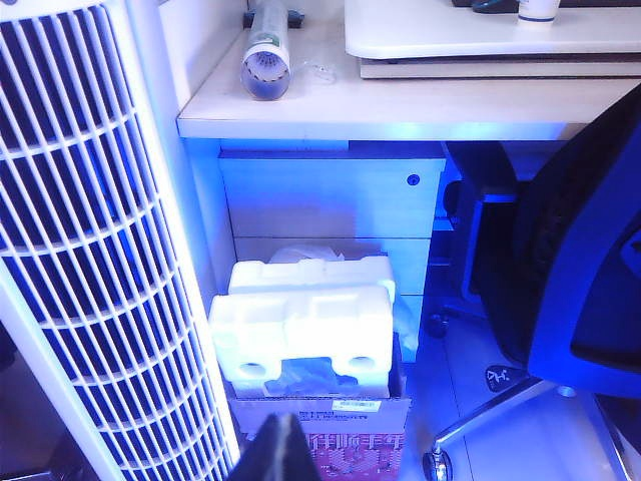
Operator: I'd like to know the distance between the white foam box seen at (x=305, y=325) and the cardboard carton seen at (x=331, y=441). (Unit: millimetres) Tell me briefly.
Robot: Straight line: 297 millimetres.
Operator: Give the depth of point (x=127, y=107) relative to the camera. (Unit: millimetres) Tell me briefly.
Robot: 365 millimetres, roughly.
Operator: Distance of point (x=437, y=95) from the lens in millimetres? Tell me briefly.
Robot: Approximately 695 millimetres.
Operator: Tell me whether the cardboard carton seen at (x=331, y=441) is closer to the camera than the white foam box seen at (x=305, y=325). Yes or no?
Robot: No.
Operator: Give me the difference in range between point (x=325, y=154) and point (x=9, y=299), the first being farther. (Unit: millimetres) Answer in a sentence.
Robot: Point (x=325, y=154) is farther by 507 millimetres.
